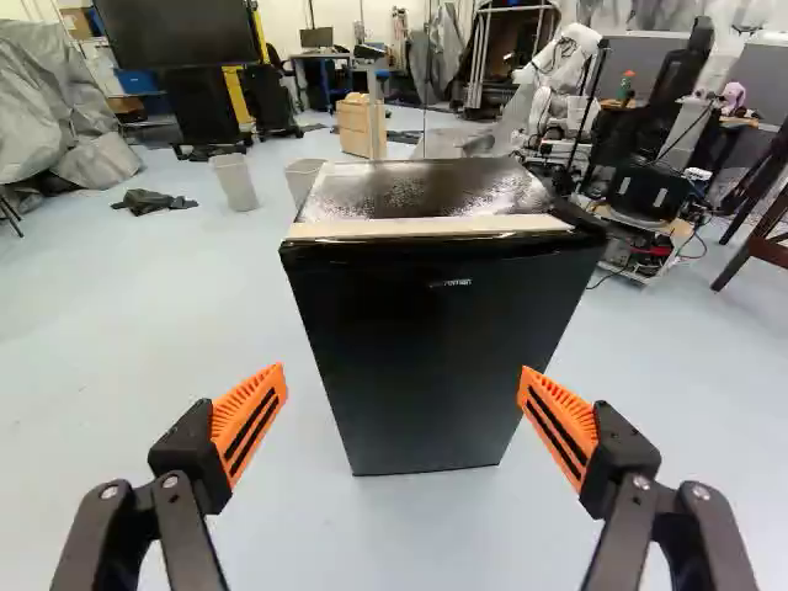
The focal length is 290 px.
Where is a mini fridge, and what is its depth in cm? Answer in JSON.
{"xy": [438, 273], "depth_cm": 43.9}
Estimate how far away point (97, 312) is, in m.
1.537
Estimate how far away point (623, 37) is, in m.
2.441
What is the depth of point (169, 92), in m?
3.300
